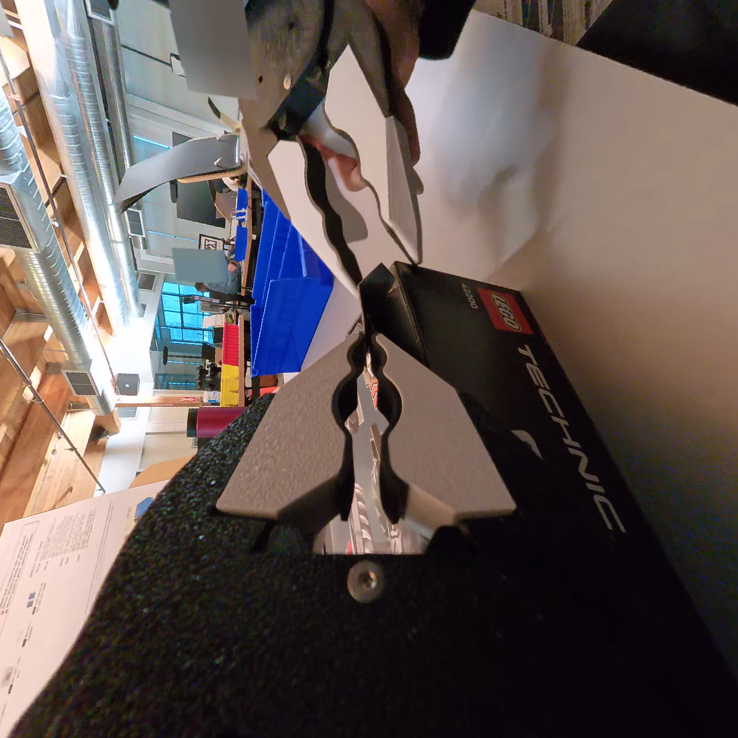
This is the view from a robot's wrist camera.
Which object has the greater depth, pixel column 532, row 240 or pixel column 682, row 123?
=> Pixel column 532, row 240 is deeper.
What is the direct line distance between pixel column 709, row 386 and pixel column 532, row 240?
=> Roughly 11.2 cm.
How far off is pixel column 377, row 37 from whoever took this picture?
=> Looks like 13.6 cm.
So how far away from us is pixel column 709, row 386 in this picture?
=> About 11.5 cm.
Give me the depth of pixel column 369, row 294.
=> The depth is 16.0 cm.
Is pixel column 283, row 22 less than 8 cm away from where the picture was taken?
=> No
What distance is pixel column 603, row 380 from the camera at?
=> It's about 14.6 cm away.
